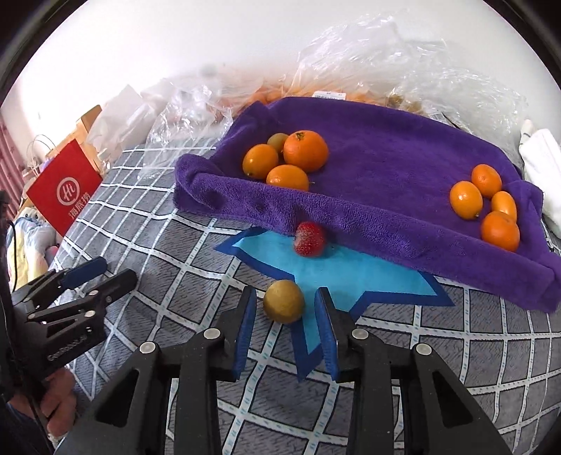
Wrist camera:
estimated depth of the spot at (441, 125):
19.7 cm
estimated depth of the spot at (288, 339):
11.6 cm
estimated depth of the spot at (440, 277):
12.3 cm
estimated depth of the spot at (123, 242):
18.0 cm
